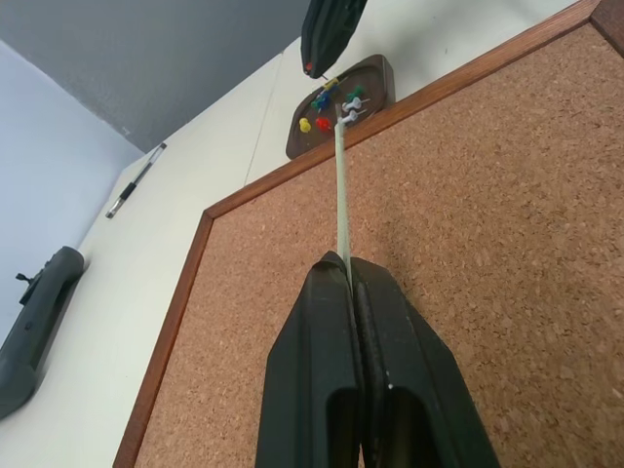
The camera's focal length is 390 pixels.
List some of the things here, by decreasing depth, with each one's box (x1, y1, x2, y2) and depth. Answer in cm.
black pen: [105, 142, 167, 218]; 58.5 cm
brown tray: [286, 55, 395, 159]; 27.8 cm
cork board: [137, 25, 624, 467]; 14.7 cm

